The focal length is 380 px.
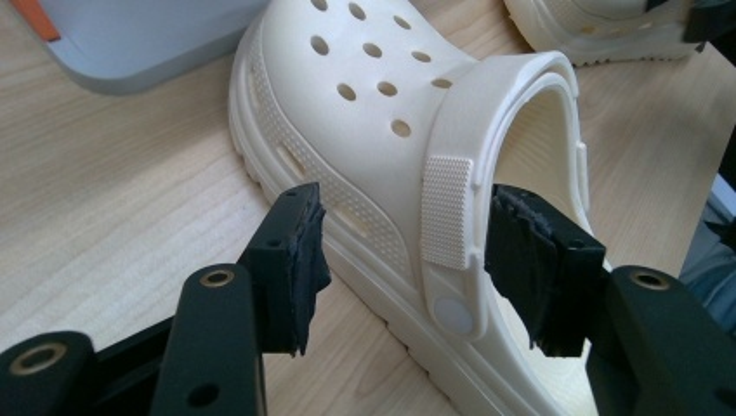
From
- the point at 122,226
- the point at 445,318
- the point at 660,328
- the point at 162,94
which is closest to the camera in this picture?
the point at 660,328

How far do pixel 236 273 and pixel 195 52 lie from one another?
166 mm

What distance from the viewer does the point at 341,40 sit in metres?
0.157

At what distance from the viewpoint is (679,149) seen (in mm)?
325

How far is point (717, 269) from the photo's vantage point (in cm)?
27.9

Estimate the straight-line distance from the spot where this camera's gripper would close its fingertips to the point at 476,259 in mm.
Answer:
27

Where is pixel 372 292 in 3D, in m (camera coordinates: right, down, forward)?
(0.003, 0.038, 0.167)

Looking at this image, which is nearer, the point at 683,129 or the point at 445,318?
the point at 445,318

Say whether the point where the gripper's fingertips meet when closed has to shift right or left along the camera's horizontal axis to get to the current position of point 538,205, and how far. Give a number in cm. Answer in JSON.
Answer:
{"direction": "right", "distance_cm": 3.0}

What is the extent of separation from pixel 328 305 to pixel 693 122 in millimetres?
389

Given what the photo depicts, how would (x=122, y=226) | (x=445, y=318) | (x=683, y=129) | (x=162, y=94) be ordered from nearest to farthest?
(x=445, y=318) < (x=122, y=226) < (x=162, y=94) < (x=683, y=129)

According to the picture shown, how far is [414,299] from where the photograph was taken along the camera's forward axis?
152 mm

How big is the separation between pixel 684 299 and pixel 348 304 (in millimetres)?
135

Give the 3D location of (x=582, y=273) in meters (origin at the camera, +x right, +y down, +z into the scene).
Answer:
(0.041, 0.013, 0.072)

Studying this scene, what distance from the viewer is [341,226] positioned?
158mm

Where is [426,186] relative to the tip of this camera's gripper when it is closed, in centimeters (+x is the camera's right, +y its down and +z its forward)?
(0.9, -1.4, 1.2)

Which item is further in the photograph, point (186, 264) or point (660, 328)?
point (186, 264)

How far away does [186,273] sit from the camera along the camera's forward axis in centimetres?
16.1

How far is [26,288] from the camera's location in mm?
141

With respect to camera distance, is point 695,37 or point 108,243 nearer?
point 108,243

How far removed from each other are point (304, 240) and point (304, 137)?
7.5 cm

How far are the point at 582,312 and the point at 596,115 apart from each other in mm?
284

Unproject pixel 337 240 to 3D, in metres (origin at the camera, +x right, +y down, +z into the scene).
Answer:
(-0.012, 0.014, 0.163)

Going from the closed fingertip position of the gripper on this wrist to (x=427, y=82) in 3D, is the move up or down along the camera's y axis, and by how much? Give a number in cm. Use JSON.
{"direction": "up", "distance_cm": 5.6}

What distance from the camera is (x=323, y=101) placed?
5.78 inches

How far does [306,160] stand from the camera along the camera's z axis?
0.501ft

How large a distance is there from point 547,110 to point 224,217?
14.9 centimetres
